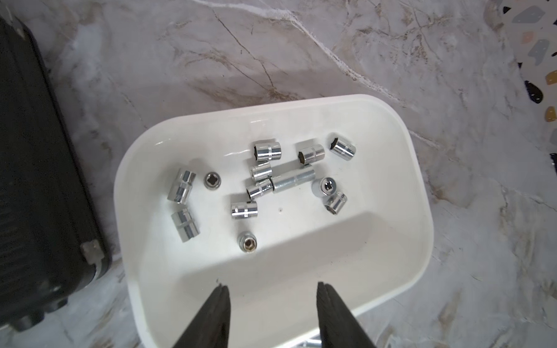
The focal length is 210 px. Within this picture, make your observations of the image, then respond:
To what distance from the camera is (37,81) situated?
0.161 m

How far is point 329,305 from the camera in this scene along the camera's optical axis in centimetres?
7.8

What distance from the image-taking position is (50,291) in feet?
0.373

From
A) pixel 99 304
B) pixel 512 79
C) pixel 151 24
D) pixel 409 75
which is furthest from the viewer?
pixel 512 79

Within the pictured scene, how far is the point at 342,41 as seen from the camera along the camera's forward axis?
0.270 m

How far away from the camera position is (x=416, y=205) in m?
0.195

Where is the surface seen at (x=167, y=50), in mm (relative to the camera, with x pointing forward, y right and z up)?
(207, -109, 114)

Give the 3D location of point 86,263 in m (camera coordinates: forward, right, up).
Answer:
(0.138, -0.129, -0.057)

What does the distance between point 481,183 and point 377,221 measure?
0.202 m

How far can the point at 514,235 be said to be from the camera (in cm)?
31.5

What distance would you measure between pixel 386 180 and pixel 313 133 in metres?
0.088

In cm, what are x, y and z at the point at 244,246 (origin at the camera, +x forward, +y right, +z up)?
(19.2, -3.1, -6.3)

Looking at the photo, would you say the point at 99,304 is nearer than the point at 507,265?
Yes

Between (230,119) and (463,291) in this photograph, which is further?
(463,291)

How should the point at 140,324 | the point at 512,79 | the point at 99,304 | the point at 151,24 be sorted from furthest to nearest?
the point at 512,79 → the point at 151,24 → the point at 99,304 → the point at 140,324

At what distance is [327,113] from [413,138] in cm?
15.9

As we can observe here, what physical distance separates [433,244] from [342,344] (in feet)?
0.913

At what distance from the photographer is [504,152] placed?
1.089ft

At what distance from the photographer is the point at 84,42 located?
18.8 centimetres

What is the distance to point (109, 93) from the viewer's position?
188 mm

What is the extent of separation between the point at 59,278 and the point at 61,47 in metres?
0.185

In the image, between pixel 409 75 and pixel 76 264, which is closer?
pixel 76 264

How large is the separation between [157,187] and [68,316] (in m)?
0.114
